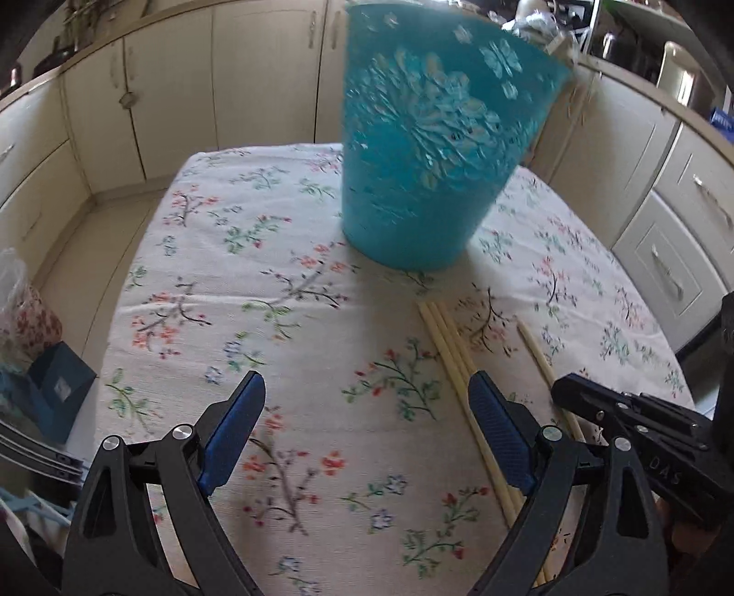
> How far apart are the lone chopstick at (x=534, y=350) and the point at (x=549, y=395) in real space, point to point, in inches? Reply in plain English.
I'd say 1.3 inches.
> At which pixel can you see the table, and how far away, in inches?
(x=257, y=284), 6.5 inches
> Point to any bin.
(x=426, y=151)
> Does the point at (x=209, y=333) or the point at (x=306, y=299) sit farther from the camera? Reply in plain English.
The farther one is the point at (x=306, y=299).
